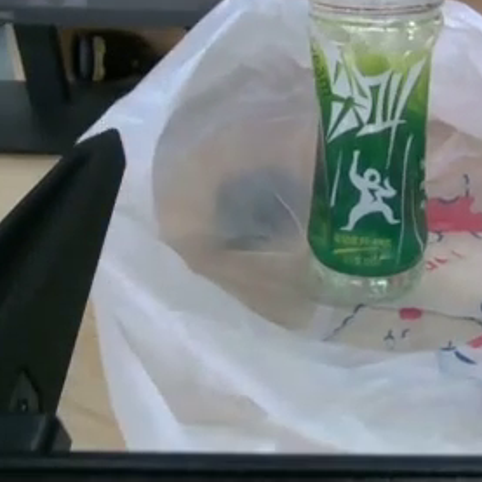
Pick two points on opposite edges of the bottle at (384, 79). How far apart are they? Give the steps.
Real span ≈ 5.5 cm
Opposite edges: (315, 79), (428, 80)
Span in pixels = sqrt((428 - 315)^2 + (80 - 79)^2) = 113 px
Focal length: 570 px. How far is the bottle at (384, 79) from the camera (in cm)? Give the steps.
Depth = focal length * real span / span in pixels = 570 * 5.5 / 113 = 27.7 cm
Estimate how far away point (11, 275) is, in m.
0.08
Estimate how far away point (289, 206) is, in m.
0.38
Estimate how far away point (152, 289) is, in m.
0.23
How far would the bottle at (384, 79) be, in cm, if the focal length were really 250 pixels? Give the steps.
Depth = focal length * real span / span in pixels = 250 * 5.5 / 113 = 12.2 cm
